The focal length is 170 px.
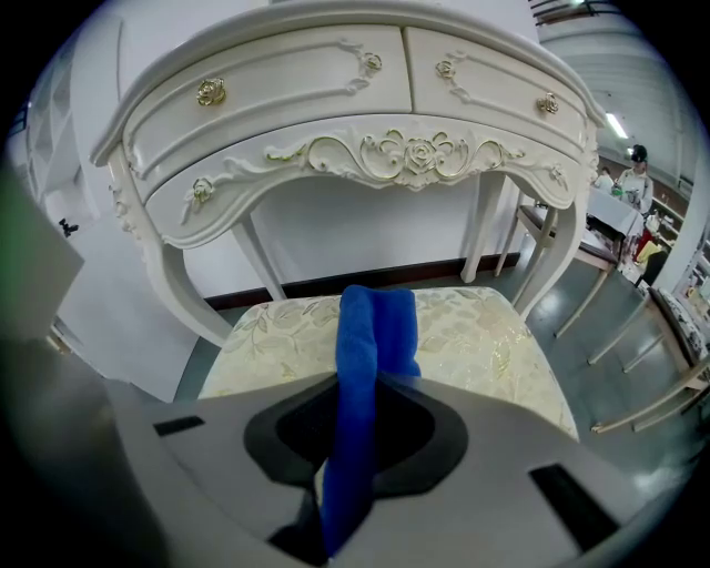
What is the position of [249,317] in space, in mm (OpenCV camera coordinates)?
(-128, 35, 175)

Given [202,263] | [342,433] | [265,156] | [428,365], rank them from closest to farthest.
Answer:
1. [342,433]
2. [428,365]
3. [265,156]
4. [202,263]

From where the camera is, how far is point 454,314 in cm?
14.3

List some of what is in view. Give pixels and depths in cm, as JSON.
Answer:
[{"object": "narrow blue strip", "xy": [374, 334], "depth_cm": 11.5}]

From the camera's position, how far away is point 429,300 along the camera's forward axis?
6.39 inches

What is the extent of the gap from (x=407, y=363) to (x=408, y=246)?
26.44 inches

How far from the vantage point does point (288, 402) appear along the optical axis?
64 mm

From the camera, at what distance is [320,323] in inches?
6.14

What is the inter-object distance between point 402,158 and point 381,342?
0.19 metres

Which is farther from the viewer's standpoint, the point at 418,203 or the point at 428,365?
the point at 418,203

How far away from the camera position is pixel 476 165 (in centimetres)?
15.7

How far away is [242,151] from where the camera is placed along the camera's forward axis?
0.12 meters

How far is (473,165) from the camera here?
157 millimetres

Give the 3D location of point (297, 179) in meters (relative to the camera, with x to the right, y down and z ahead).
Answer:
(-0.066, -0.120, 0.159)

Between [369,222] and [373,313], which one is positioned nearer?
[373,313]

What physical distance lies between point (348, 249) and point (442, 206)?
16.68 inches

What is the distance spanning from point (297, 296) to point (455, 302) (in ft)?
2.51

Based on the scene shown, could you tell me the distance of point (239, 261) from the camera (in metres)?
0.67
